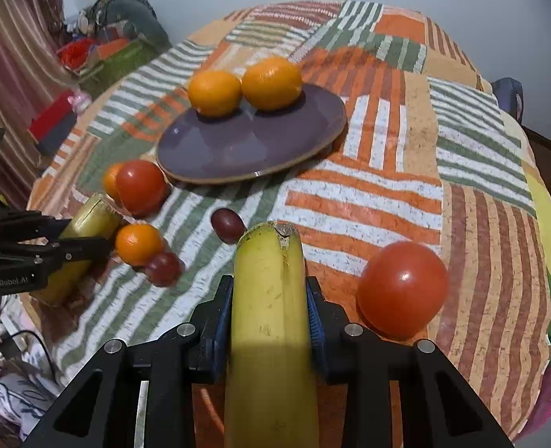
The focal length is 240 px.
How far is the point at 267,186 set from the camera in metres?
0.183

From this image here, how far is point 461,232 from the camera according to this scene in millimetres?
138

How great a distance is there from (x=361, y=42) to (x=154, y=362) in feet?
1.661

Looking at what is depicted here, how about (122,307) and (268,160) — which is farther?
(268,160)

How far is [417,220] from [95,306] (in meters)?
0.238

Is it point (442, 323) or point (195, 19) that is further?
point (195, 19)

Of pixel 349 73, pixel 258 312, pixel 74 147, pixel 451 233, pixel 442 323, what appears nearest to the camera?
pixel 258 312

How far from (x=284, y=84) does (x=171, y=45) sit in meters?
1.638

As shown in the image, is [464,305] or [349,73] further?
[349,73]

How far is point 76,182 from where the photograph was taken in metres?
0.246

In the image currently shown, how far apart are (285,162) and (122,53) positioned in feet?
5.205

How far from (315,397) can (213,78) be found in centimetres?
29.3

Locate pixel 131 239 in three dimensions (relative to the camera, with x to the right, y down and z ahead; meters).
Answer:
(-0.093, 0.010, 0.139)

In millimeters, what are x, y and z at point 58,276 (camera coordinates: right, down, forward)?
(-169, 41, 132)

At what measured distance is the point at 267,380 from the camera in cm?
6.8

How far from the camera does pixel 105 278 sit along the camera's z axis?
151 millimetres

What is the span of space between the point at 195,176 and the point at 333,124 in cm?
12.6

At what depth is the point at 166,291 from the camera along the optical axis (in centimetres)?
13.6

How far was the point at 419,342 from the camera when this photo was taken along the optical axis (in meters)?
0.068

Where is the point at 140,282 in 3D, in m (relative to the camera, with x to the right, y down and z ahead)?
(-0.090, 0.039, 0.144)

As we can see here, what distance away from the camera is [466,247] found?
0.431 ft

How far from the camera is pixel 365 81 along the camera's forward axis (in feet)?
0.839

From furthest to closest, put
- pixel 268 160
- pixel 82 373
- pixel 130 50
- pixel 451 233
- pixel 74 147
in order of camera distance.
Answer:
pixel 130 50, pixel 74 147, pixel 268 160, pixel 451 233, pixel 82 373
